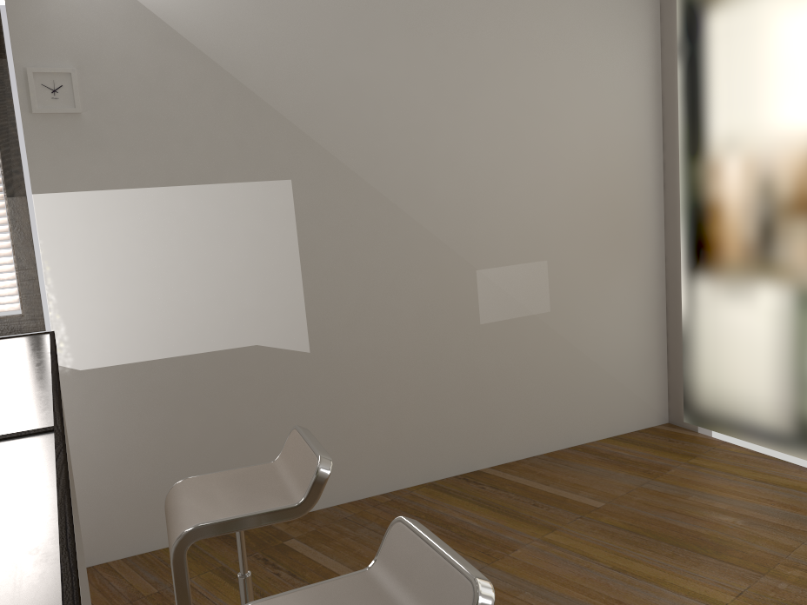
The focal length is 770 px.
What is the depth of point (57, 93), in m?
3.15
